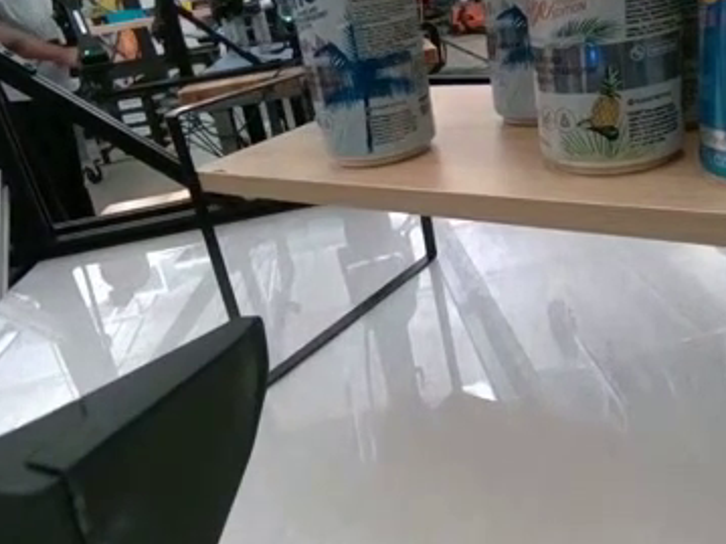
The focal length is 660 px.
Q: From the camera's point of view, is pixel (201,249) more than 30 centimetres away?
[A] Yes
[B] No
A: [A] Yes
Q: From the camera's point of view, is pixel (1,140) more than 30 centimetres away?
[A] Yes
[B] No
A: [A] Yes
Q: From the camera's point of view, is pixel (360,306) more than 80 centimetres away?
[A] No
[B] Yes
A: [A] No
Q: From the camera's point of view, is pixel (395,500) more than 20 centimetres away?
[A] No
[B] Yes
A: [B] Yes
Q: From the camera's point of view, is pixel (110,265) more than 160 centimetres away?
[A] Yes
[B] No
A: [B] No
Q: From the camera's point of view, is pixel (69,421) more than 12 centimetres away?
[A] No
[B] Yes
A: [A] No
